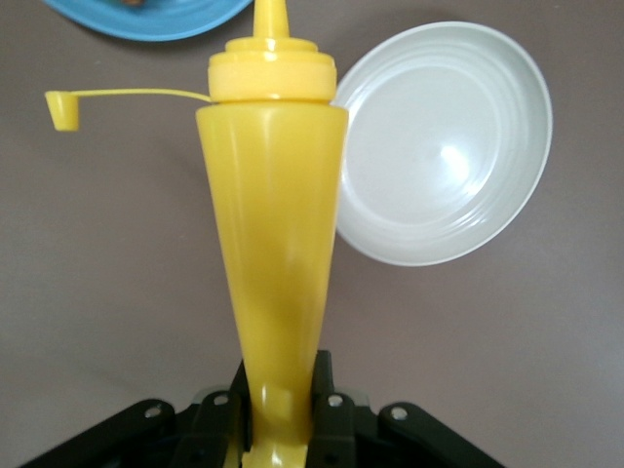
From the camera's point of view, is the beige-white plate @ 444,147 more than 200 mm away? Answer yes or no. Yes.
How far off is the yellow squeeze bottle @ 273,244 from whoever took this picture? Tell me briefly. The distance between the lens and the yellow squeeze bottle @ 273,244 is 97 mm.
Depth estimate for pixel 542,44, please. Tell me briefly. The distance between the lens and pixel 542,44 is 302 mm.
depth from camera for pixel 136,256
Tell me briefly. The estimated depth of pixel 136,256 from the camera is 341 mm.
